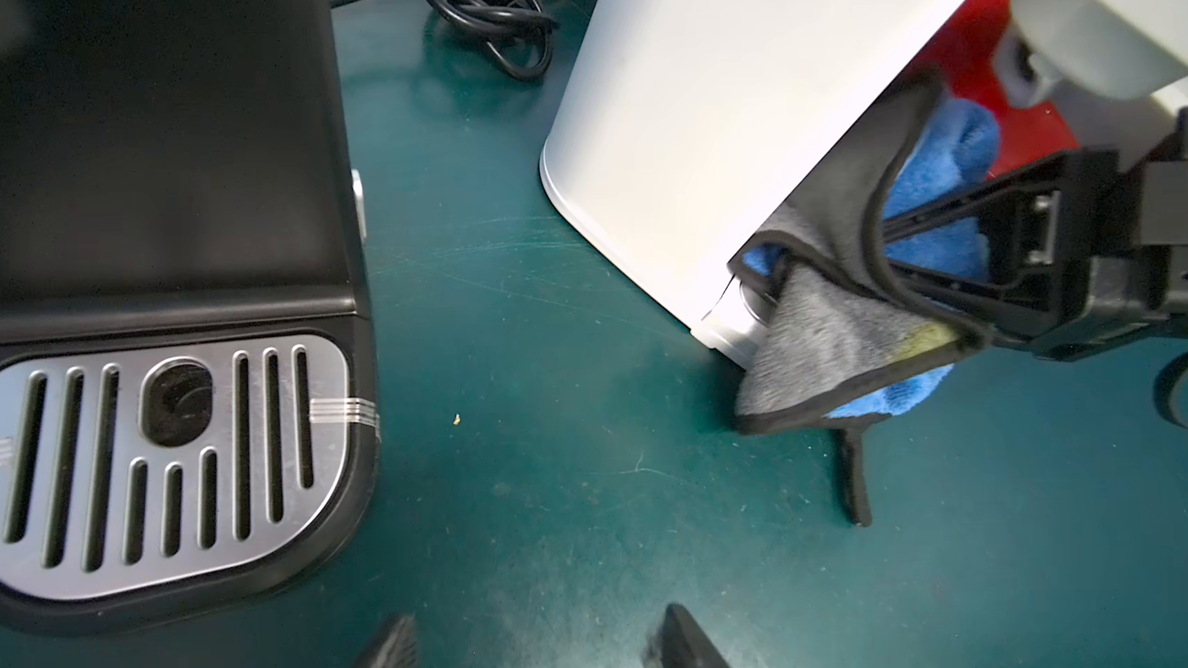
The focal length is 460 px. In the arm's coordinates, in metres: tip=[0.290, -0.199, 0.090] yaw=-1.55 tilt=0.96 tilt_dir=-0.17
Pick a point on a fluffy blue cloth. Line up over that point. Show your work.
Fluffy blue cloth: at (954, 155)
Going straight down, the gripper lands at: (479, 586)
Error right in the picture ≈ 0.199 m
Error up in the picture ≈ 0.163 m
Picture right, in the arm's axes = (cos(yaw), sin(yaw)) = (cos(-1.55), sin(-1.55)) = (0.021, -1.000)
Picture up, in the arm's axes = (-sin(yaw), cos(yaw)) = (1.000, 0.021)
Move = error right · picture right + error up · picture up = 0.199 · (0.021, -1.000) + 0.163 · (1.000, 0.021) = (0.167, -0.196) m
Goal = tip + move = (0.290, -0.199) + (0.167, -0.196) = (0.457, -0.395) m
Distance to move = √(0.167² + (-0.196)²) = 0.257 m
Lined up before moving (within 0.02 m)? 0.257 ≥ 0.02, so no
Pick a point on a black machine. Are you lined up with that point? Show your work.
Black machine: at (121, 219)
Going straight down, the gripper lands at: (479, 586)
Error right in the picture ≈ -0.111 m
Error up in the picture ≈ 0.085 m
Picture right, in the arm's axes = (cos(yaw), sin(yaw)) = (cos(-1.55), sin(-1.55)) = (0.021, -1.000)
Picture up, in the arm's axes = (-sin(yaw), cos(yaw)) = (1.000, 0.021)
Move = error right · picture right + error up · picture up = -0.111 · (0.021, -1.000) + 0.085 · (1.000, 0.021) = (0.083, 0.113) m
Goal = tip + move = (0.290, -0.199) + (0.083, 0.113) = (0.373, -0.086) m
Distance to move = √(0.083² + 0.113²) = 0.140 m
Lined up (within 0.02 m)? 0.140 ≥ 0.02, so no
